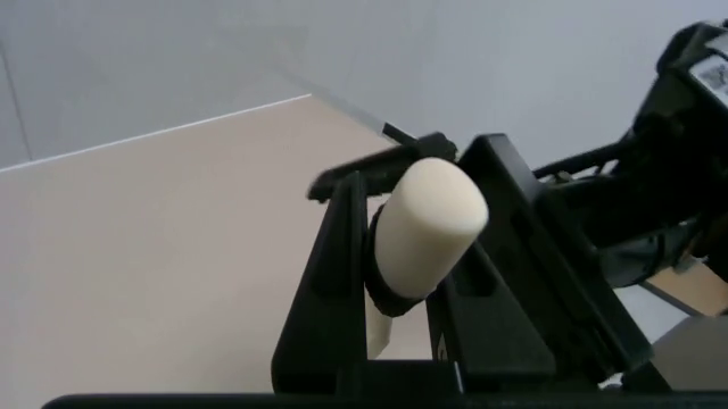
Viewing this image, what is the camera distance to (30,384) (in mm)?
318
